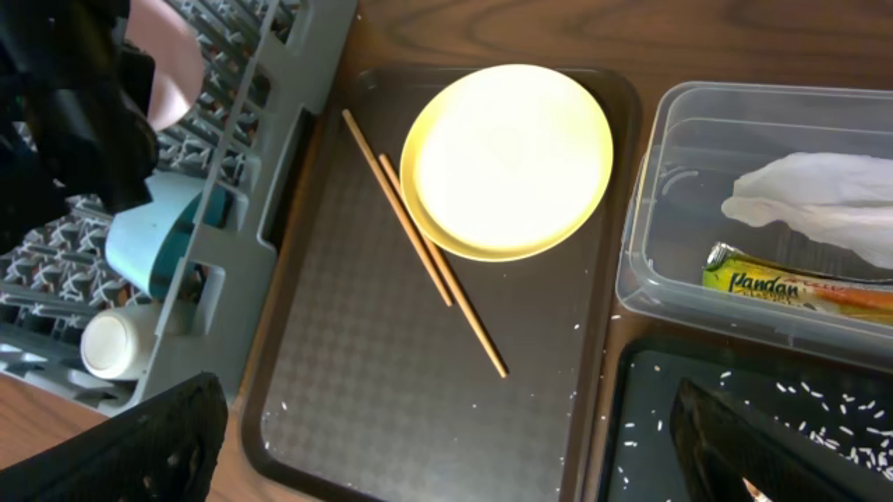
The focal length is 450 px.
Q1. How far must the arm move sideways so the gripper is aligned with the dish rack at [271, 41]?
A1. left 16.1 cm

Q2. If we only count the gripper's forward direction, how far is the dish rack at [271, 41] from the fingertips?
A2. 38.5 cm

